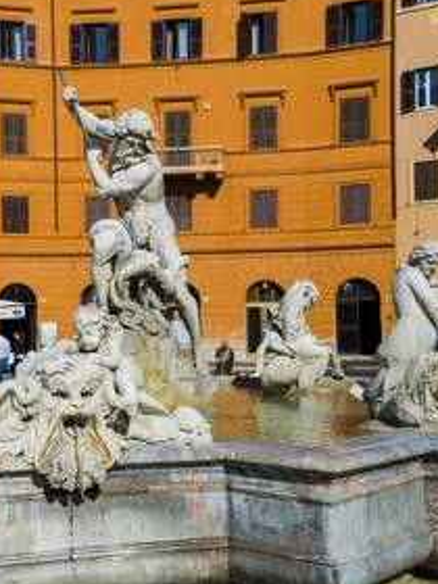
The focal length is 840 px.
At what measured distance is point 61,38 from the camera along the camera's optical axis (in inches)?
1190

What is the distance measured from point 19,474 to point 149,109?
27.3 meters

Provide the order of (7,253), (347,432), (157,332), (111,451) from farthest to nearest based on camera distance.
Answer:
(7,253) > (157,332) > (347,432) > (111,451)

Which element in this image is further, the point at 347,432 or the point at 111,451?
the point at 347,432

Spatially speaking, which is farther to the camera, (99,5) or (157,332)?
(99,5)

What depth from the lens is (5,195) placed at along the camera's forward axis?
29323 millimetres

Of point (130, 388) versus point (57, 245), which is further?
point (57, 245)

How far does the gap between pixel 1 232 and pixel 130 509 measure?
86.3ft

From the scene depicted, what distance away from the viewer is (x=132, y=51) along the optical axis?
30.2m

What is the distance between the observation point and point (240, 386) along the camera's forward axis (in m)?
9.31

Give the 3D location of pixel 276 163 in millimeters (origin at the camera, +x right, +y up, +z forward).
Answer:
(1988, 4529, 29821)

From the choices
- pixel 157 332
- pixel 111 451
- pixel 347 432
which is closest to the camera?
pixel 111 451

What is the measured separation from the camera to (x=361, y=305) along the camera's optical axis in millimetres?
28953

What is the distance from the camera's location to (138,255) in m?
7.76

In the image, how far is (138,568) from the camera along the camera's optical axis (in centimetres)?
411

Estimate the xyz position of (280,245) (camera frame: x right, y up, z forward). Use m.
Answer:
(2.11, 1.64, 29.51)

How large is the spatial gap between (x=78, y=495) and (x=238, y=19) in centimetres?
2826

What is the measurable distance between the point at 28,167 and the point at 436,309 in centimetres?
2553

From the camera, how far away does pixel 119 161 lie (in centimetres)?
804

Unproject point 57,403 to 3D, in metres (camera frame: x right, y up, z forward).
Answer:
(-0.78, -0.53, 3.95)

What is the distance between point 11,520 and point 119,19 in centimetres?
2865

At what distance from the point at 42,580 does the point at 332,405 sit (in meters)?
3.95

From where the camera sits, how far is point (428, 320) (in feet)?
19.6
